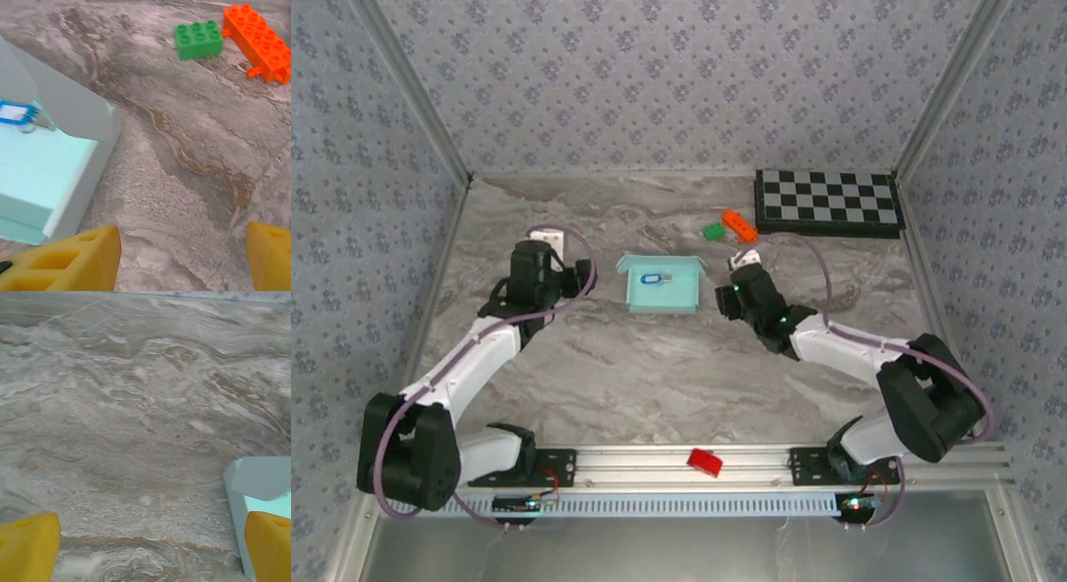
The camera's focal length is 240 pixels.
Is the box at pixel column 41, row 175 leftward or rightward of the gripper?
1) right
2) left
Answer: 2)
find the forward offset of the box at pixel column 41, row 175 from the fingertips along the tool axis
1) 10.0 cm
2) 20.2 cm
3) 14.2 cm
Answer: 1)
